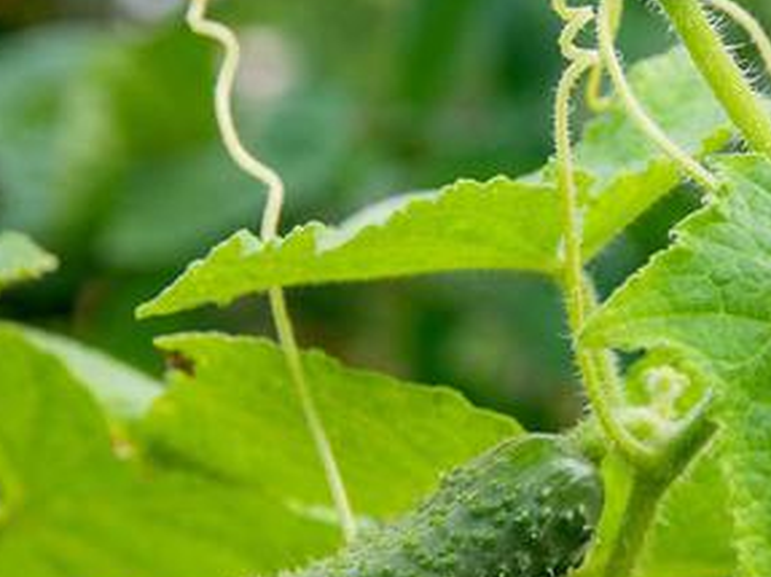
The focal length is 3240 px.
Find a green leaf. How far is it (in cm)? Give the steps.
Pixel: (474, 207)
Endpoints: (141, 315), (721, 127)
Size in pixels = sqrt((721 - 141)**2 + (315 - 127)**2) = 610 px
Physical size ~ 7.3 cm
Depth = focal length * physical size / size in pixels = 3240 * 7.3 / 610 = 38.8 cm
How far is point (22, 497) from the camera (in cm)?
47.6
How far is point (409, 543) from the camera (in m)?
0.361
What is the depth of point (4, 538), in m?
0.488
